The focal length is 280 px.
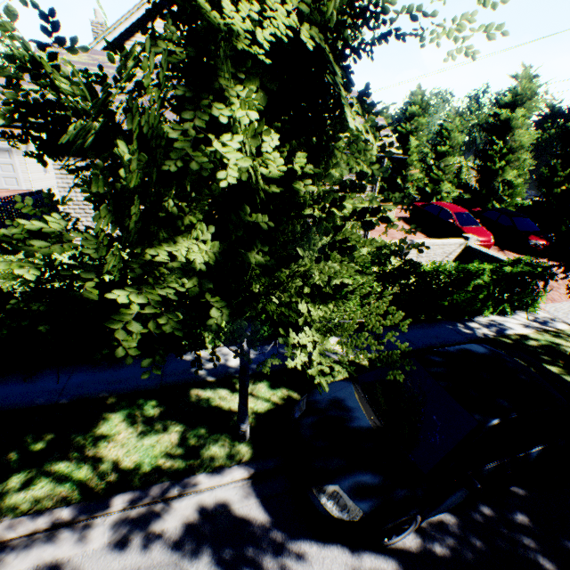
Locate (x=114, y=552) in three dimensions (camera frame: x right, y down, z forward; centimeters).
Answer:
(-201, 316, 336)

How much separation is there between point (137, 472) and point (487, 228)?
66.8ft

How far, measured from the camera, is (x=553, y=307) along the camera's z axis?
10.7 meters

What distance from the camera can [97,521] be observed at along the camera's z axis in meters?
3.64

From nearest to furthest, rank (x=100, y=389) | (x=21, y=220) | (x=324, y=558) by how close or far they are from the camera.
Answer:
(x=21, y=220), (x=324, y=558), (x=100, y=389)

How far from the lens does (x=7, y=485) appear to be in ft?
12.6

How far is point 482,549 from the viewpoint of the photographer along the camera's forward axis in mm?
3590

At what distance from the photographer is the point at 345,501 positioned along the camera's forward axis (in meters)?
3.25

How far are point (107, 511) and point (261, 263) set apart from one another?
4.06 meters

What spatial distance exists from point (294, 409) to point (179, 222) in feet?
11.7

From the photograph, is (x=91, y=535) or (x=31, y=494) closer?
(x=91, y=535)

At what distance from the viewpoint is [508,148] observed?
21.0 metres

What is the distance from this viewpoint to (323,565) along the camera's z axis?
3365 mm

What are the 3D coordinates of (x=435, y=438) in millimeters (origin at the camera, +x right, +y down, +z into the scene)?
(1880, 1913, 3549)

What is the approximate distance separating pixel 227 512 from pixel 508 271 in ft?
33.1

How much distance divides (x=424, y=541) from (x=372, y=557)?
744 mm

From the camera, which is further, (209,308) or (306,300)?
(306,300)

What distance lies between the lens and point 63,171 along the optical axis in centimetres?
782

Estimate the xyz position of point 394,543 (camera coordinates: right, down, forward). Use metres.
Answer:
(1.39, 3.27, 3.60)

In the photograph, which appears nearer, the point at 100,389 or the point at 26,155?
the point at 26,155

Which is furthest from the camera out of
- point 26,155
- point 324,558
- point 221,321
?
point 324,558

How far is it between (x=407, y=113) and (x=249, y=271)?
34.9 meters

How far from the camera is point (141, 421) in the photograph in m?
4.91
